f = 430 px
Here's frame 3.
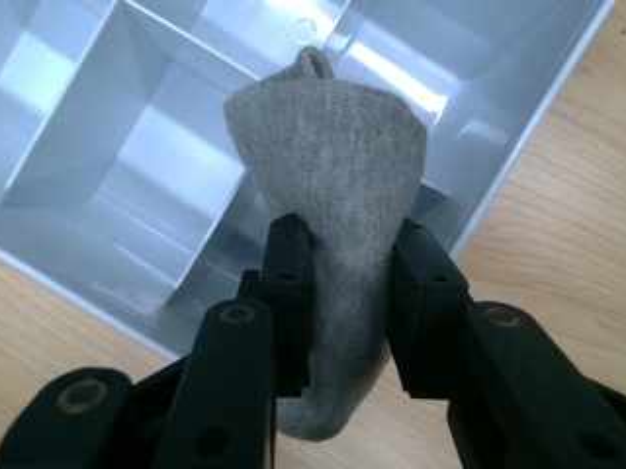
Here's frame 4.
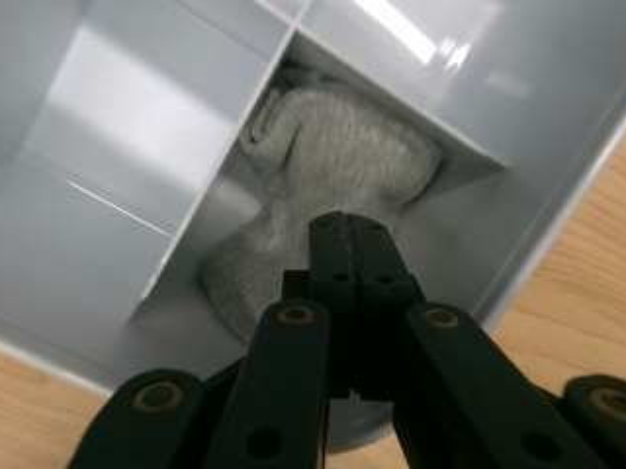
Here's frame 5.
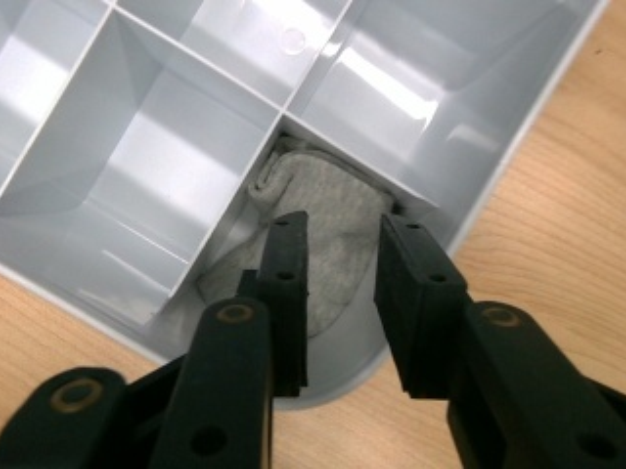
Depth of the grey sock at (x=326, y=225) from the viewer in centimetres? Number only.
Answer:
16.3
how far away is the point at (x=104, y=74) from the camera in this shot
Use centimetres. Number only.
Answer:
14.7
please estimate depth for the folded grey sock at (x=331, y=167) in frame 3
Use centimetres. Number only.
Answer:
8.2
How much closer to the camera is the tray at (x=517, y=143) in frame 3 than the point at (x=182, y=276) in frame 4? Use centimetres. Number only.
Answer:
2.6
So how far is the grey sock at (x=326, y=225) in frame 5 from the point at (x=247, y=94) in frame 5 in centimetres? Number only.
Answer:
5.5
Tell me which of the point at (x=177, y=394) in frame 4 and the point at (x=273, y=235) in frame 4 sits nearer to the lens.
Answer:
point at (x=177, y=394) in frame 4
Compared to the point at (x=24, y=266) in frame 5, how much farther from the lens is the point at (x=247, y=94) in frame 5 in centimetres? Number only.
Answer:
3.4
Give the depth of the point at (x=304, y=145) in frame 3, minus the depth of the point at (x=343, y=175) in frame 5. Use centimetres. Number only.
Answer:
-7.3
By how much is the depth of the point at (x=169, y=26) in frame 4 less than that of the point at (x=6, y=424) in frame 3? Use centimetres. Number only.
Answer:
5.5
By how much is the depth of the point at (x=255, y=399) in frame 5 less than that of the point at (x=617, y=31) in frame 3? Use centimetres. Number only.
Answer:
13.7
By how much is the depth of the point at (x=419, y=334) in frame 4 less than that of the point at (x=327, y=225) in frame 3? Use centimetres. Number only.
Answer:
2.1
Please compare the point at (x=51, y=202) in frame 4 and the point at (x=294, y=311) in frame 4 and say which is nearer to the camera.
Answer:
point at (x=294, y=311) in frame 4
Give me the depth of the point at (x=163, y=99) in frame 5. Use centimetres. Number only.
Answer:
18.6
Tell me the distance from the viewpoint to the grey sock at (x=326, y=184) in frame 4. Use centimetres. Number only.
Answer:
13.0
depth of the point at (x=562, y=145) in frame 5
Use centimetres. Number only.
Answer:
20.1
